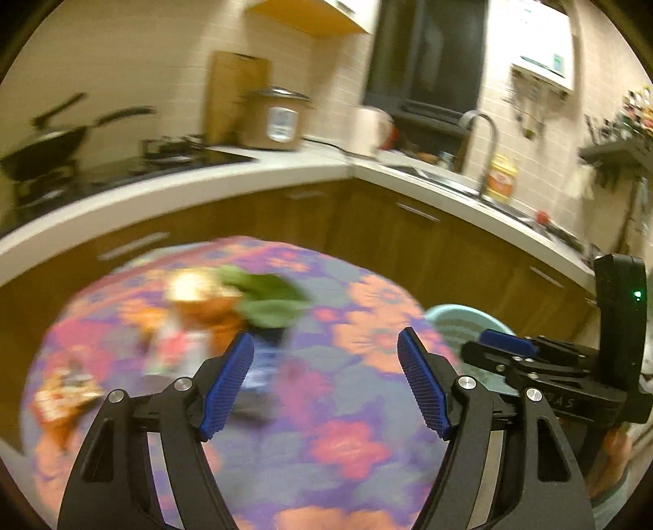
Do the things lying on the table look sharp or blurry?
Blurry

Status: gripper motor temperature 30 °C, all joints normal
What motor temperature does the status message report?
30 °C

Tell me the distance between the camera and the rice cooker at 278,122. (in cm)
around 76.4 cm

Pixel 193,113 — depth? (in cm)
around 77.8 cm

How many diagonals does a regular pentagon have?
A regular pentagon has five diagonals.

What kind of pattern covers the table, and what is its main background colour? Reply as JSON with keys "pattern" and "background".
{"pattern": "floral", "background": "purple"}

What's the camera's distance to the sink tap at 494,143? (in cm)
around 82.3 cm

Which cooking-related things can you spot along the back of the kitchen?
Frying pan, stove, cutting board, rice cooker

